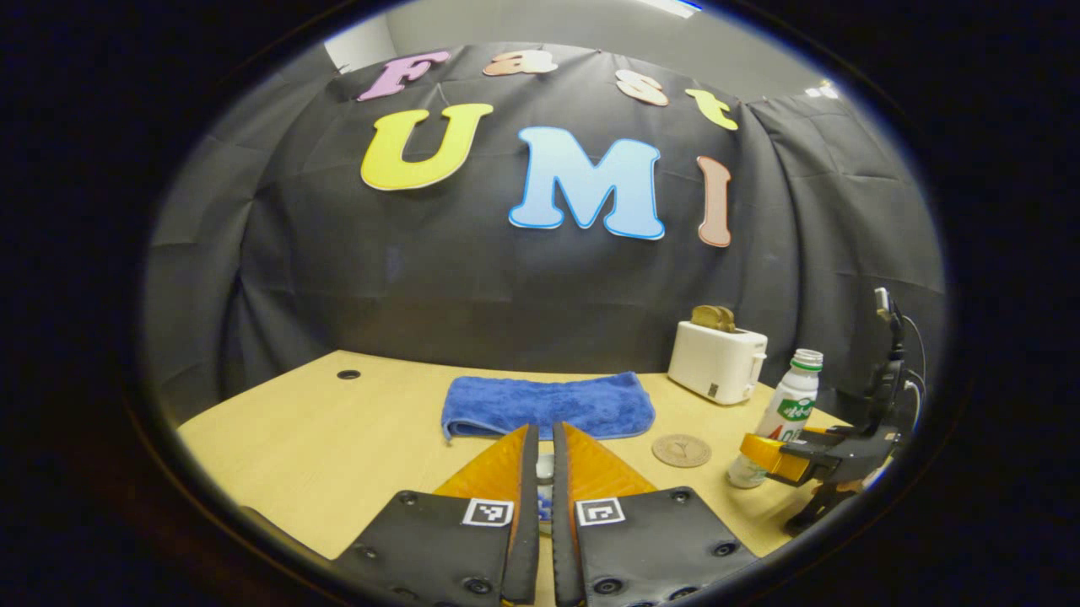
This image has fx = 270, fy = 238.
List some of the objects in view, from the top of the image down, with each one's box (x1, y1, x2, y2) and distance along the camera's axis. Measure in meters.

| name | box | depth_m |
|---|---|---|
| yellow letter U | [360, 104, 494, 191] | 0.538 |
| blue letter M | [509, 126, 665, 239] | 0.614 |
| orange letter I | [697, 156, 731, 247] | 0.675 |
| white toaster | [667, 321, 767, 405] | 0.472 |
| blue towel | [441, 372, 655, 440] | 0.436 |
| round wooden coaster | [652, 434, 711, 468] | 0.318 |

